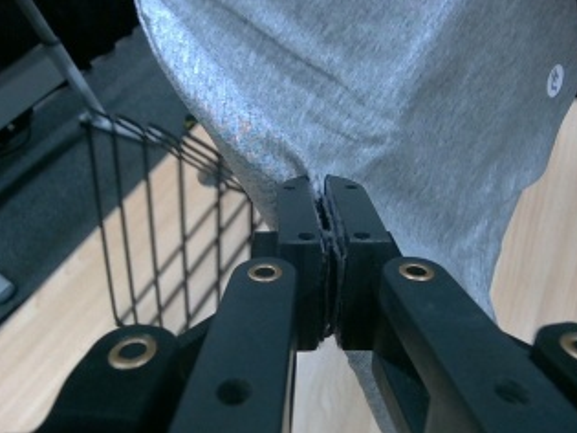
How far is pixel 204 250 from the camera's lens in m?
0.420

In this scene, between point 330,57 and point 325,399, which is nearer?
point 330,57

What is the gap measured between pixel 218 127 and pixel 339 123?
0.055m

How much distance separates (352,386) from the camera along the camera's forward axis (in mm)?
309

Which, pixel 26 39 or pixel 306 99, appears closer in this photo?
pixel 306 99

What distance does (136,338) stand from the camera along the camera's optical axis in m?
0.062

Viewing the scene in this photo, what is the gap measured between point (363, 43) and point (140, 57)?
2237 mm

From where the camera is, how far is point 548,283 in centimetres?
33.5

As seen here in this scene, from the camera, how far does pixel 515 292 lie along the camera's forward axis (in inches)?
13.16

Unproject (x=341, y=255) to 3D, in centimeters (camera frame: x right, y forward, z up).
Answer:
(1.2, 8.9, -0.9)

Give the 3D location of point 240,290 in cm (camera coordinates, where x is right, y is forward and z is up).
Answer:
(-0.9, 7.1, -1.3)

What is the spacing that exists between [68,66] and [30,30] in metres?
0.171

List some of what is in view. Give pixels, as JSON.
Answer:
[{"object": "wire rack", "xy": [167, 237]}]

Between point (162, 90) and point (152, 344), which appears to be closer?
point (152, 344)

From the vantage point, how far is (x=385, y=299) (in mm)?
74

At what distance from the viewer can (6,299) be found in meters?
1.244

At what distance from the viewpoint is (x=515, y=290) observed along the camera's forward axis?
335 mm

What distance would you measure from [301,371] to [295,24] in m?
0.264
